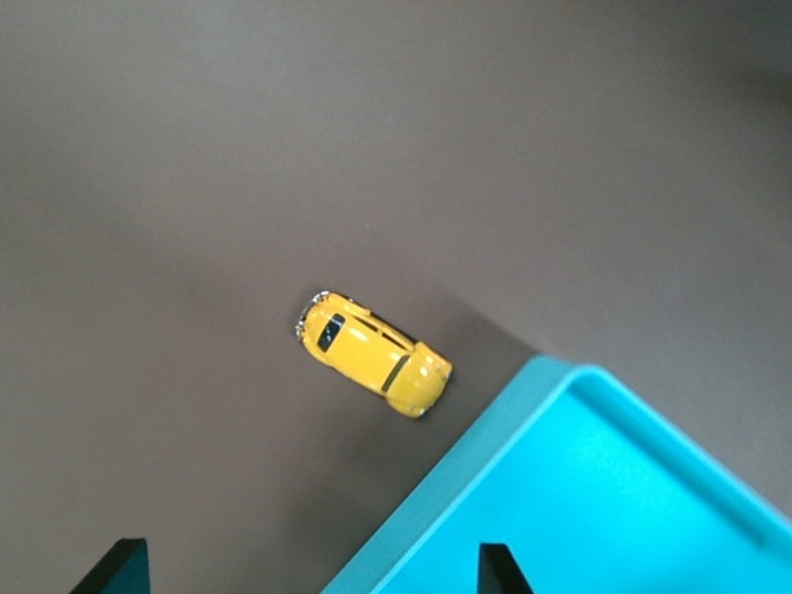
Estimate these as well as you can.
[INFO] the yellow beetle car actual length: 0.110 meters
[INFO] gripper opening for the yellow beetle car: 0.043 meters
